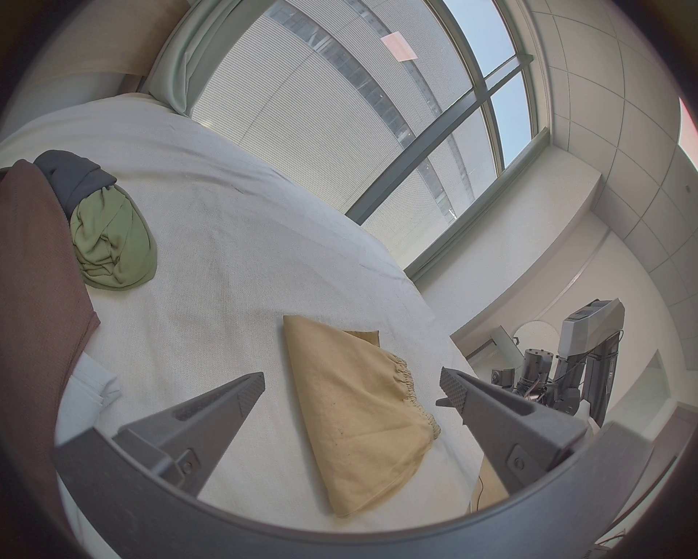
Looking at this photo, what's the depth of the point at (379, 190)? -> From the lens, the point at (379, 190) is about 1342 millimeters away.
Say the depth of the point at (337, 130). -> The z-distance from the camera to the point at (337, 130) is 994 millimeters.
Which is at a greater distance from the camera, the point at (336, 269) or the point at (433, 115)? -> Comparing the point at (336, 269) with the point at (433, 115), the object at greater depth is the point at (433, 115).
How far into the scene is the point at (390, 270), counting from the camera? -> The depth at the point at (390, 270) is 1066 millimeters.
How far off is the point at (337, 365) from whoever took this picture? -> The distance between the lens and the point at (337, 365) is 241 millimeters.
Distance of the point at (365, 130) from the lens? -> The z-distance from the camera to the point at (365, 130) is 1047 millimeters.
